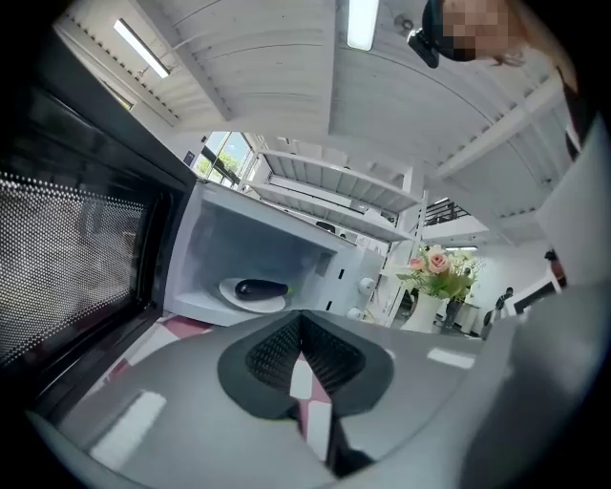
<question>Where in the image can you see the dark eggplant?</question>
<answer>(262, 287)</answer>
<question>Locate the plate with one point.</question>
<answer>(251, 307)</answer>
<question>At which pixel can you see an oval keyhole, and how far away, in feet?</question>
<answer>I don't see the oval keyhole anywhere in the frame.</answer>
